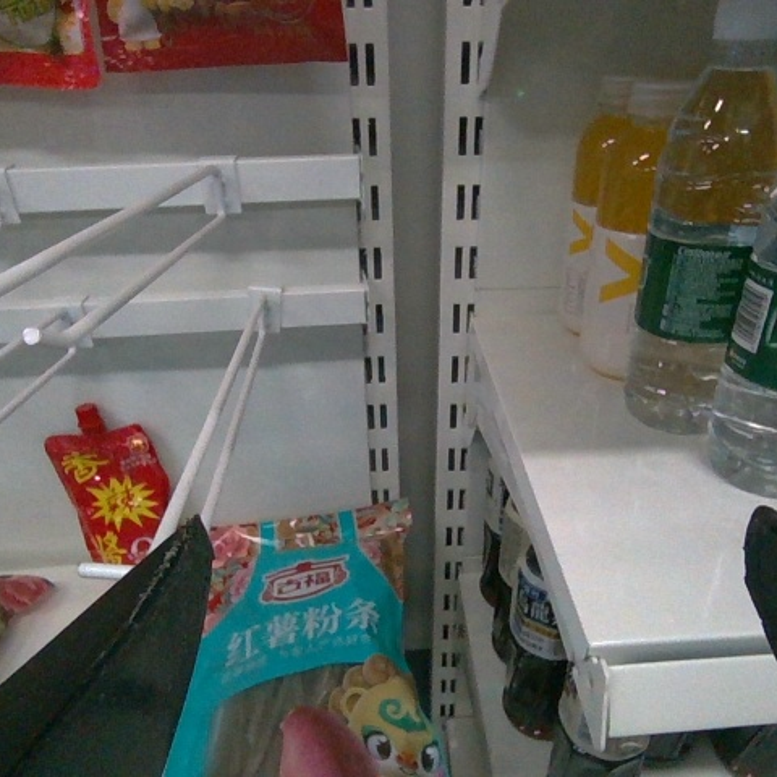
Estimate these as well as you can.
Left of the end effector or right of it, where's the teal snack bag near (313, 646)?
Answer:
Left, no doubt.
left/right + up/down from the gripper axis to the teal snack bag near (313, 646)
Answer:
The gripper should go 8.6 centimetres left and 34.2 centimetres down.
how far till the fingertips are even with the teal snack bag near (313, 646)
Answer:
25.5 centimetres ahead.
